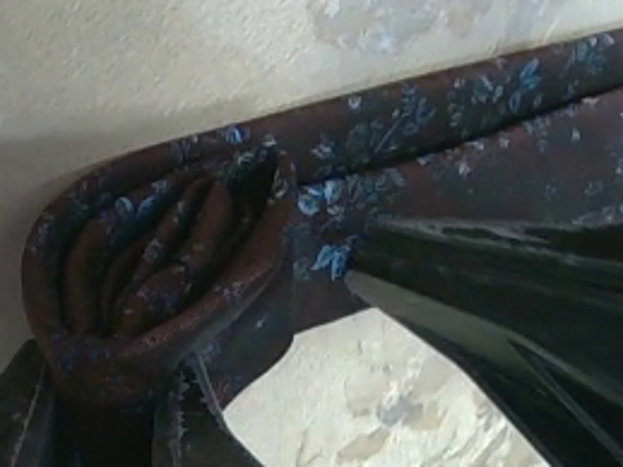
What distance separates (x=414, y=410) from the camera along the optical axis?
0.26 metres

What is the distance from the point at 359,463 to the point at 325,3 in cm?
12.5

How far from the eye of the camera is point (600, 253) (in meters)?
0.15

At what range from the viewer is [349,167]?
0.20 metres

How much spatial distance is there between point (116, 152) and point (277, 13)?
0.04 m

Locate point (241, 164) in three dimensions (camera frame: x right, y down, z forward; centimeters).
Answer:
(-1.3, -1.3, 17.2)

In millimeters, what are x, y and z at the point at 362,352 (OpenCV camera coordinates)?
(11, 29, 235)

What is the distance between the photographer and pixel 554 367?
0.510 ft

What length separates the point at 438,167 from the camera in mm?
209

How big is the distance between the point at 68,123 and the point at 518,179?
0.380 ft

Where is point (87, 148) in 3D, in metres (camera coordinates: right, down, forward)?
(-0.038, -0.015, 0.156)

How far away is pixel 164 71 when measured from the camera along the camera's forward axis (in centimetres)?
16.2

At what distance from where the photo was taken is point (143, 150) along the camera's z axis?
16.4 cm

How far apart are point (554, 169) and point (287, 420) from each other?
0.09 meters

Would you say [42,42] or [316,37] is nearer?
[42,42]

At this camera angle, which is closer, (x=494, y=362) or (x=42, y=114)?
(x=42, y=114)

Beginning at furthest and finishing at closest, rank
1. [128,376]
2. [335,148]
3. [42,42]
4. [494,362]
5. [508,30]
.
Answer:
1. [508,30]
2. [335,148]
3. [494,362]
4. [42,42]
5. [128,376]

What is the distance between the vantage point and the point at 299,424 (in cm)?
22.7

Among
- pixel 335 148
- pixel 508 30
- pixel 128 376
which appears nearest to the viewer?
pixel 128 376

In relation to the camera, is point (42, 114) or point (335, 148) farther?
point (335, 148)

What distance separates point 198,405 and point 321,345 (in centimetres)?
11.0

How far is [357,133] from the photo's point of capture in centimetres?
19.8
